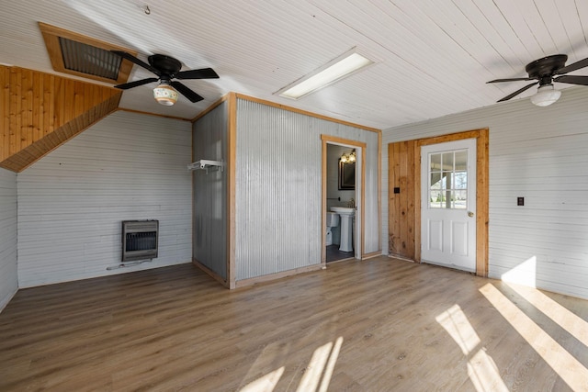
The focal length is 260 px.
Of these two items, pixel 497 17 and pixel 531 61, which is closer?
pixel 497 17

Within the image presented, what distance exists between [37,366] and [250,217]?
245cm

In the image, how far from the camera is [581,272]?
3.37m

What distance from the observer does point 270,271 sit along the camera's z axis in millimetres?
3969

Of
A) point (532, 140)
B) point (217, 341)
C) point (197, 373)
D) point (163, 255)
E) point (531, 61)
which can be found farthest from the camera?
point (163, 255)

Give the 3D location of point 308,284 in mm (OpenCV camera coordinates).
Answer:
(211, 1310, 3811)

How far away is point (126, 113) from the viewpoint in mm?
4449

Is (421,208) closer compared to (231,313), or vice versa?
(231,313)

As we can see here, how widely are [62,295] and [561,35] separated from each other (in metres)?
6.24

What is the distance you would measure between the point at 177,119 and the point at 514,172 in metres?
5.83

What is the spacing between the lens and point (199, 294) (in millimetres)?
3441

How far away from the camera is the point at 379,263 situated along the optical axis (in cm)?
500

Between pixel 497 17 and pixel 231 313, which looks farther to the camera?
pixel 231 313

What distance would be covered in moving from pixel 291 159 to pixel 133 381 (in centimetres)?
326

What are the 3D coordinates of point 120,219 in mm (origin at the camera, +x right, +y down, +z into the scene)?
(-2961, 408, 4387)

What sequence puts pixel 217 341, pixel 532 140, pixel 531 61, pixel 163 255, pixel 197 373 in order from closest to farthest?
pixel 197 373
pixel 217 341
pixel 531 61
pixel 532 140
pixel 163 255

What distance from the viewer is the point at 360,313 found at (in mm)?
2885

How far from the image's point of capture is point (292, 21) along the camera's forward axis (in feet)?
7.06

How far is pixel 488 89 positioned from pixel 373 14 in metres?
2.50

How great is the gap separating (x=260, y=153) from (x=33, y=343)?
10.2 ft

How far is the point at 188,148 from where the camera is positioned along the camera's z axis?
16.8 ft

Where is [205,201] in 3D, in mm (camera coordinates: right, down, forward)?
(-1556, 97, 4504)

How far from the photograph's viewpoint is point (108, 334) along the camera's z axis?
2445mm
